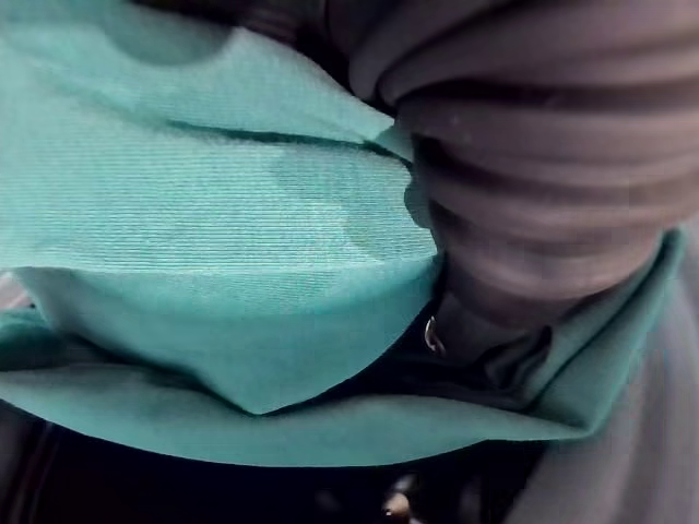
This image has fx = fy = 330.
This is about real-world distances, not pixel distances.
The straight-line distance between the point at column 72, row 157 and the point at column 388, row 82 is 0.061 m.
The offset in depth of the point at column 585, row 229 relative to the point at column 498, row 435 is -0.023 m.
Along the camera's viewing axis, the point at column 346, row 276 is 0.074 m out.
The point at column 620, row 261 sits 0.064 m from the camera.
